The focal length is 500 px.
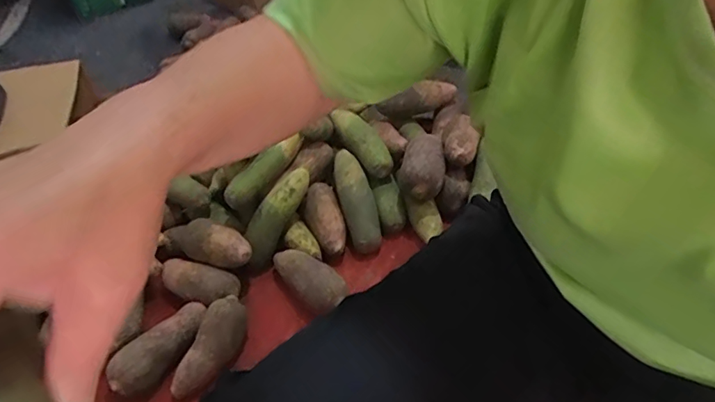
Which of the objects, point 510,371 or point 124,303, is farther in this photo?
point 510,371

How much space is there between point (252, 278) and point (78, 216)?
0.715m

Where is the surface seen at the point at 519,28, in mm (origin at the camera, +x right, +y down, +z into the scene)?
(84, -90, 259)

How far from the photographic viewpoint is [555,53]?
0.806 ft

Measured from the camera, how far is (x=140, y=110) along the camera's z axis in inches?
8.74

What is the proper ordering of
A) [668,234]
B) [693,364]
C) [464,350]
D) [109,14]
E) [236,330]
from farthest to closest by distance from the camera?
1. [109,14]
2. [236,330]
3. [464,350]
4. [693,364]
5. [668,234]

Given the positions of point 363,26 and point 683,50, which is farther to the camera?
point 363,26

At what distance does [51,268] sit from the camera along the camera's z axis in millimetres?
172

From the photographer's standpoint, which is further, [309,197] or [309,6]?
[309,197]

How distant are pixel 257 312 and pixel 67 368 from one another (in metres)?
0.676

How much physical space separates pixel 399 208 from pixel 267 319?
30.1 centimetres

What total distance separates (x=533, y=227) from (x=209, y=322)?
1.860ft

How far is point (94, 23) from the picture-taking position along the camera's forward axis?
68.49 inches

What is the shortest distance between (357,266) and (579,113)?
0.678 metres

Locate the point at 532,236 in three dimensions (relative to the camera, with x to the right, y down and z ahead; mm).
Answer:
(114, 23, 326)

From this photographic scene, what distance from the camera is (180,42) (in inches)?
57.80

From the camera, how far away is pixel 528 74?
0.260 m

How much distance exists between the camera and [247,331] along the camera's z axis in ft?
2.641

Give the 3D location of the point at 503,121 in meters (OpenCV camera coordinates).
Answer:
(0.084, -0.046, 0.287)

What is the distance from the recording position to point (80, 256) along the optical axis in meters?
0.179

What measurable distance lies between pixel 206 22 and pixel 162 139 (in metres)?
1.618

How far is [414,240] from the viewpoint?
91.9cm

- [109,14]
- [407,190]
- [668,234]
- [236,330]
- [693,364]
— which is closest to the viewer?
[668,234]
